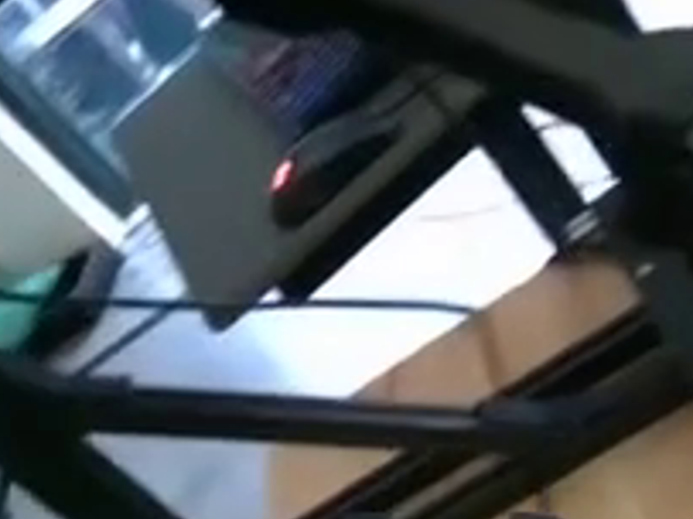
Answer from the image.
For this image, determine the depth of the spot at (551, 240).
A) 464mm B) 774mm
B
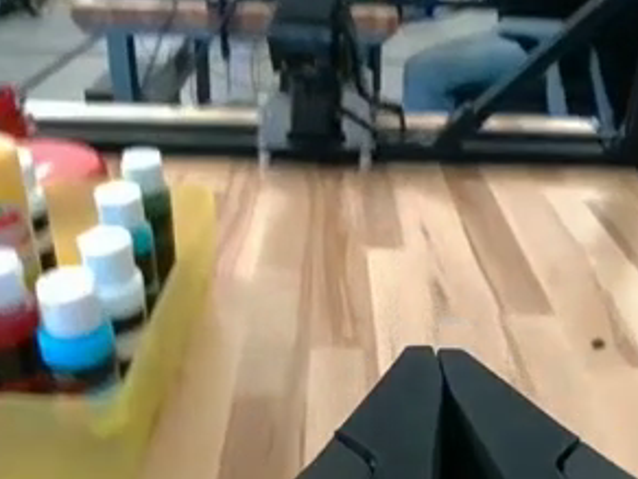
For this image, determine the depth of the spot at (534, 141).
A) 803mm B) 497mm
A
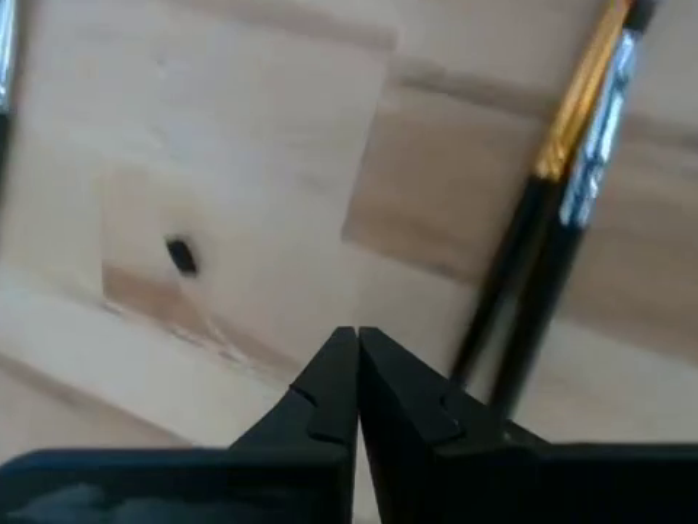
For this image, determine the depth of the spot at (106, 118).
A) 60mm B) 107mm
B
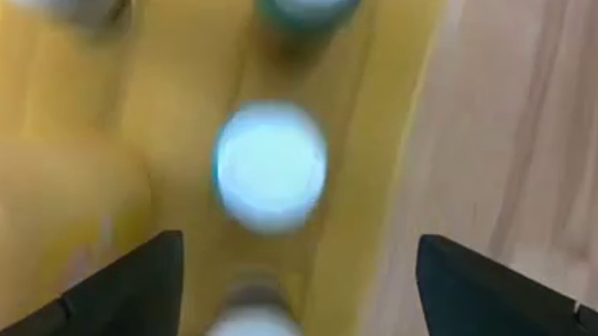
For this image, determine the depth of the spot at (356, 179).
A) 1285mm B) 410mm C) 726mm D) 232mm
D
